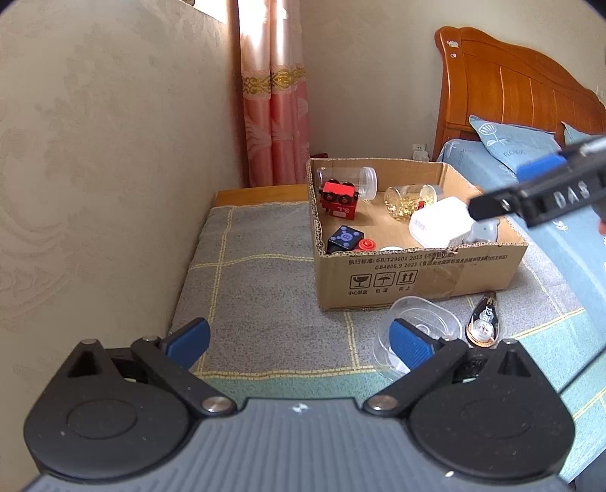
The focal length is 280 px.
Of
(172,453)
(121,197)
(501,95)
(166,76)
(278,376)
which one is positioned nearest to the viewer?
(172,453)

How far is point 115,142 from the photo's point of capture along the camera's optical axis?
18.7 centimetres

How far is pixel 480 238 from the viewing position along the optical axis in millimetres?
271

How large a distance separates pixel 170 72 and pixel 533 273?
0.579 metres

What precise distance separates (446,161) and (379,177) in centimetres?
100.4

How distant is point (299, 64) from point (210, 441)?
1.159 m

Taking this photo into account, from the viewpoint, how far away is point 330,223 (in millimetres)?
395

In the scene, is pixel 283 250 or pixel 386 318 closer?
pixel 386 318

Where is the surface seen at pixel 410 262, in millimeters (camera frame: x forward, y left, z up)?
(255, -105, -7)

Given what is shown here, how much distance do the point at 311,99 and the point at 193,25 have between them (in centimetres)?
105.0

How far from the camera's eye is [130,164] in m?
0.216

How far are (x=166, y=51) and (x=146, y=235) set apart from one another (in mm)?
232

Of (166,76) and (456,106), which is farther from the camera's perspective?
(456,106)

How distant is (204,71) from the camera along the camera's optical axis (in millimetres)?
407

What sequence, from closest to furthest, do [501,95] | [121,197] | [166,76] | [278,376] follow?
[121,197], [278,376], [166,76], [501,95]

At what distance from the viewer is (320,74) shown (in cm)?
117.7

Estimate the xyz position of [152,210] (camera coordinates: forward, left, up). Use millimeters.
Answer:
(265, 154, 46)

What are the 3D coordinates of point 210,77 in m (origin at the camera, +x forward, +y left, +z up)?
(0.447, 0.172, 0.341)

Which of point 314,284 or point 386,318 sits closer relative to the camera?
point 386,318

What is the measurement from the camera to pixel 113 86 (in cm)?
16.7

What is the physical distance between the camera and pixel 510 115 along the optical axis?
3.555 feet

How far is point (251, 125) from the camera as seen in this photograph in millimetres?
693

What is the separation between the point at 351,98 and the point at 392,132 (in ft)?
0.963
